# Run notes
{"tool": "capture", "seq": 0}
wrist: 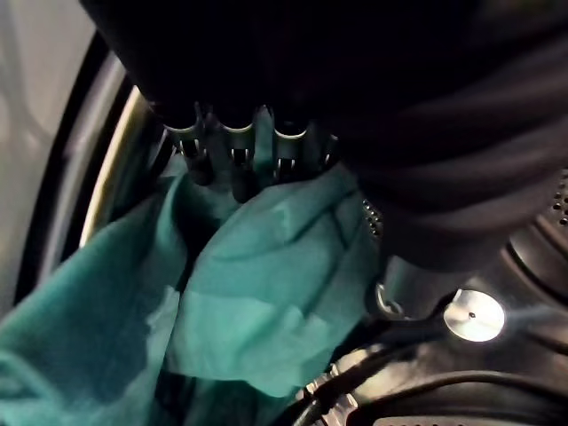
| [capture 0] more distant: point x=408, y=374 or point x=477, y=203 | point x=408, y=374 |
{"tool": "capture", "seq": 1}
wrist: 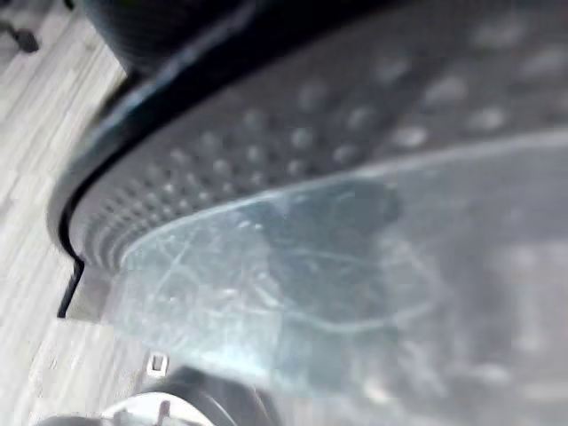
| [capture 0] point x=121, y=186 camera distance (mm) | 125 |
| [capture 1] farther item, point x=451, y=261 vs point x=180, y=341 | point x=180, y=341 |
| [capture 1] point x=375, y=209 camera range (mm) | 63 |
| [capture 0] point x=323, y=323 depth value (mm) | 127 |
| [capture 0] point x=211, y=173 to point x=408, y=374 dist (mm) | 130 |
